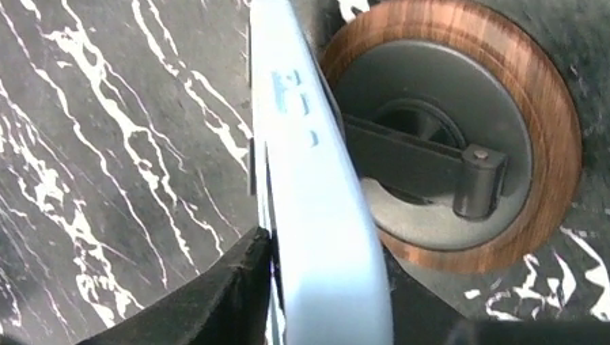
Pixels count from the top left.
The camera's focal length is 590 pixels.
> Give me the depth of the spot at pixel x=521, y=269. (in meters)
Approximately 0.194 meters.
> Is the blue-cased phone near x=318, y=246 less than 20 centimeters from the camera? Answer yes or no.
Yes.
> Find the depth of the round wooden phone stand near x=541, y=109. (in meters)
Approximately 0.163 meters.
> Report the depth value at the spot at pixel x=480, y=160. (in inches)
Approximately 6.5 inches.
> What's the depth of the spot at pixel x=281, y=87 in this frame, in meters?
Approximately 0.126 meters.
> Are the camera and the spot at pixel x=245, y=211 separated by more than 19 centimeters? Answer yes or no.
Yes.
